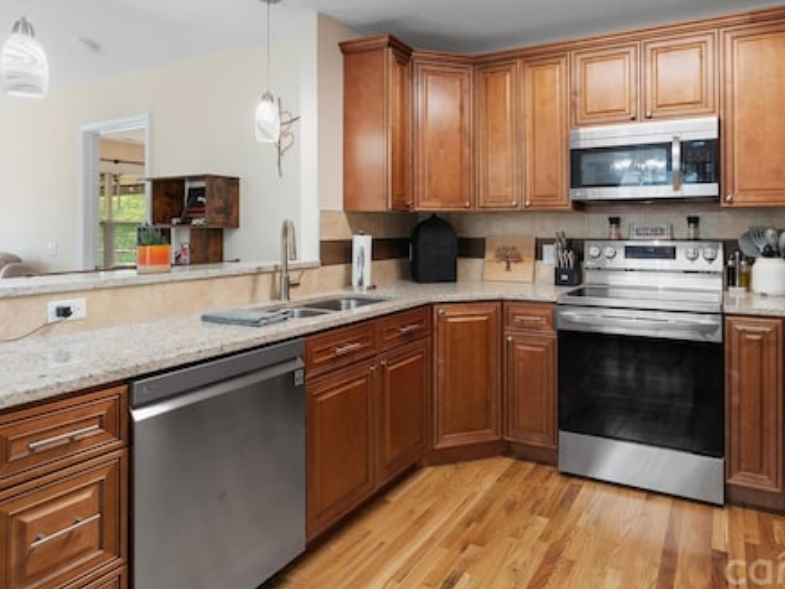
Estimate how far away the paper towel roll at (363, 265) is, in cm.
310.9
